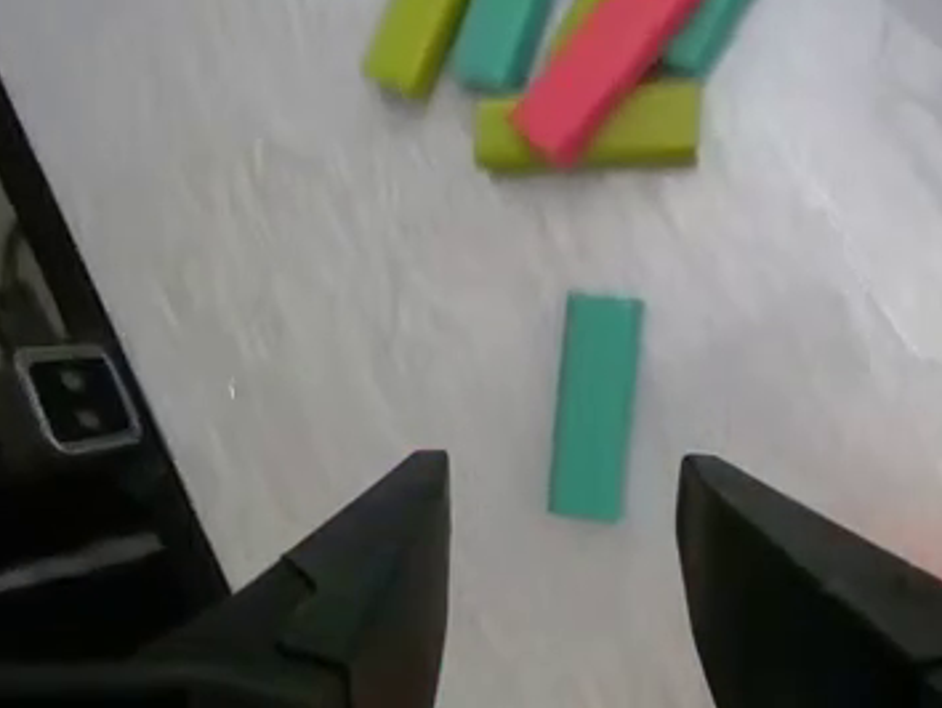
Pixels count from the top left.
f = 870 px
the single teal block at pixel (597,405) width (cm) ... 2.5
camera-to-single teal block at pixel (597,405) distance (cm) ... 29.5
